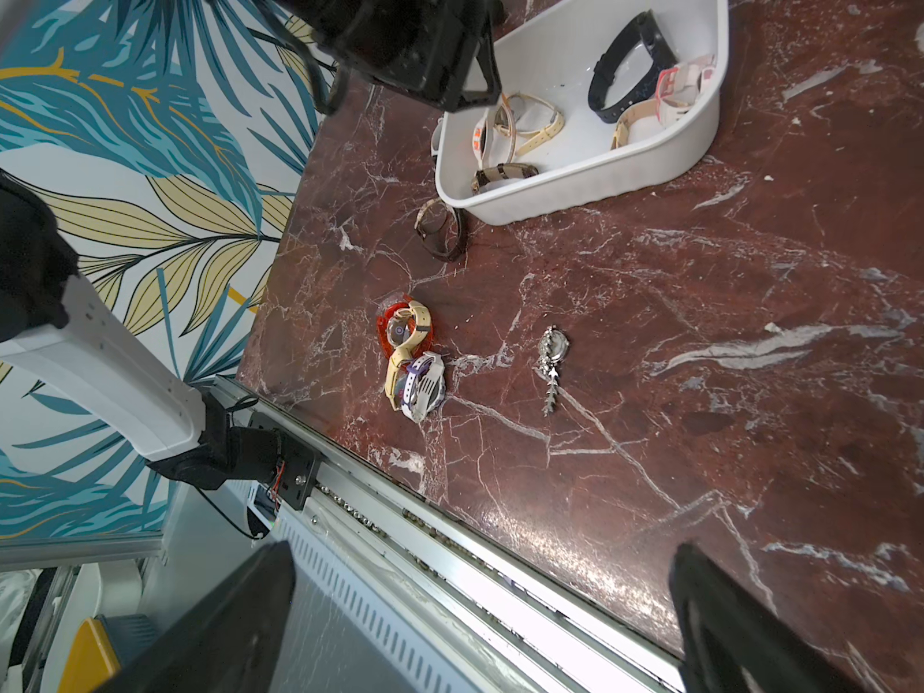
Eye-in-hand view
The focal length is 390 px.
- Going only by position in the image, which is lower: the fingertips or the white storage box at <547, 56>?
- In the image, the fingertips appear lower than the white storage box at <547, 56>.
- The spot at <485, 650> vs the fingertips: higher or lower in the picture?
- In the picture, the spot at <485, 650> appears lower than the fingertips.
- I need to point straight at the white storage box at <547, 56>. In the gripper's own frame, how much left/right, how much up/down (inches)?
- It's 2.7 inches right and 5.9 inches up in the gripper's frame.
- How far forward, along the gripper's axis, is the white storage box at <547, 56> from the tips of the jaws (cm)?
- Estimated 39.9 centimeters.
